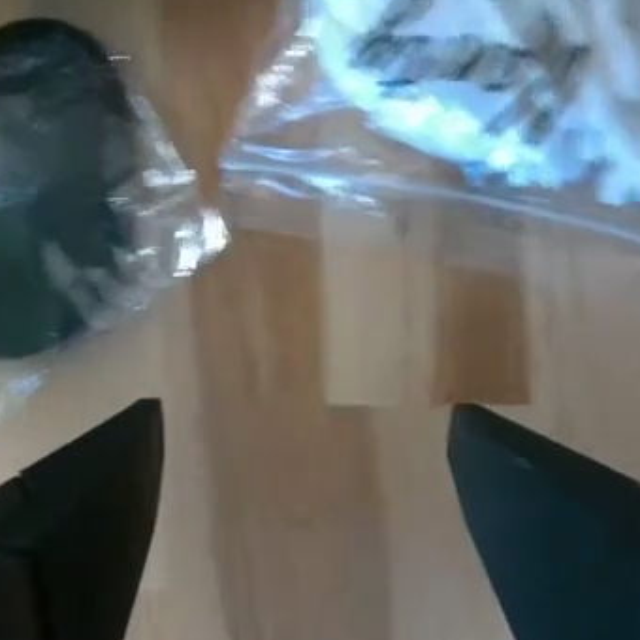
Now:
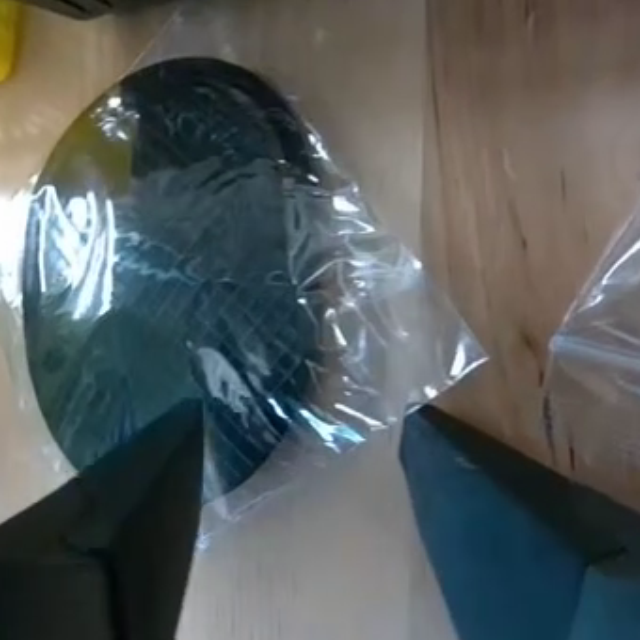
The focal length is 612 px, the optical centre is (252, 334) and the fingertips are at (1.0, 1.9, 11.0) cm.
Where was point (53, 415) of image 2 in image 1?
out of view
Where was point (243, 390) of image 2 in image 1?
[68, 269]
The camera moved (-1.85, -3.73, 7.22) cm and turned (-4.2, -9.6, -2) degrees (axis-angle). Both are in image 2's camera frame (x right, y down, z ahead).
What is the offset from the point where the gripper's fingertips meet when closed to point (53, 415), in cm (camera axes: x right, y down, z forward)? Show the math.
Match in image 1: out of view, so can't triangulate
Depth: about 11.8 cm
Right of the camera = (x - centre x) * depth / focal length = (53 - 252) * 11.8 / 612 = -3.8 cm
Down from the camera = (y - centre y) * depth / focal length = (415 - 334) * 11.8 / 612 = 1.6 cm
From the fingertips = (right, down, depth) - fingertips = (-3.8, 1.6, 11.8) - (1.0, 1.9, 11.0) = (-4.8, -0.3, 0.8) cm
Between the fingers? maybe
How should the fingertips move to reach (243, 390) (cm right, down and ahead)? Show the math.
Match in image 1: (68, 269)
Lens distortion: small
Without the rotation = (68, 269) rotated by (4.2, 9.6, 2) degrees = (177, 222)
Disparity in y = 222 - 390 = -168 px
Pixels from centre = 222 - 334 = -112 px
Depth = (focal length * move down - pixels from centre * move ahead) / disparity = (612 * (-3.73) - (-112) * 7.22) / (-168) = (-2282.76 - (-808.64)) / (-168) = -1474.12 / (-168) = 8.8 cm
Right of the camera = (x - centre x) * depth / focal length = (243 - 252) * 8.8 / 612 = -0.1 cm
Down from the camera = (y - centre y) * depth / focal length = (390 - 334) * 8.8 / 612 = 0.8 cm
From the fingertips = (right, down, depth) - fingertips = (-0.1, 0.8, 8.8) - (1.0, 1.9, 11.0) = (-1.1, -1.1, -2.2) cm
Between the fingers? maybe
